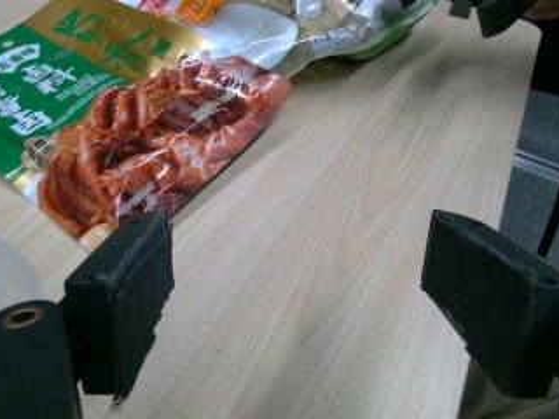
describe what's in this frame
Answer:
An open black two-jaw gripper is over a light wood-grain table with a green, gold and red snack pouch and other plastic packaging toward the back.
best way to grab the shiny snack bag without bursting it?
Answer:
pinch it gently by a sealed edge
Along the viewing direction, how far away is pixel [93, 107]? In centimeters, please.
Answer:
around 24.0 cm
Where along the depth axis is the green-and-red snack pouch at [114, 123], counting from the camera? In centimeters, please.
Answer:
around 23.4 cm
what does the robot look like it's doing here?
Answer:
probably reaching to pick up packaged food
